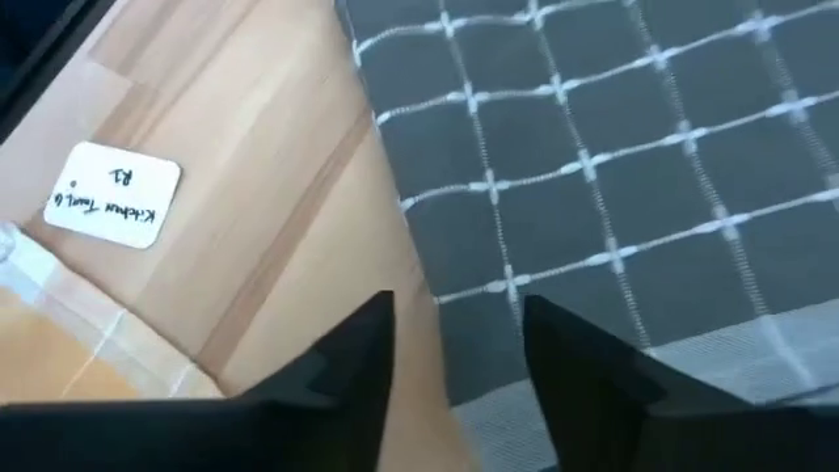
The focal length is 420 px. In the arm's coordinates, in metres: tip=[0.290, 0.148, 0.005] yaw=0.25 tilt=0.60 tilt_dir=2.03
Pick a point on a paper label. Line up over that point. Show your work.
Paper label: at (113, 197)
Where the gripper would land: (466, 314)
Error right in the image ≈ -0.133 m
Error up in the image ≈ 0.044 m
Image right, in the arm's axes = (cos(yaw), sin(yaw)) = (cos(0.25), sin(0.25)) = (0.969, 0.247)
Image up, in the arm's axes = (-sin(yaw), cos(yaw)) = (-0.247, 0.969)
Move = error right × image right + error up × image up = -0.133 × (0.969, 0.247) + 0.044 × (-0.247, 0.969) = (-0.140, 0.010) m
New position = tip + move = (0.290, 0.148) + (-0.140, 0.010) = (0.150, 0.158) m
Distance to move = √((-0.140)² + 0.010²) = 0.140 m
Lined up before moving (within 0.02 m)? 0.140 ≥ 0.02, so no
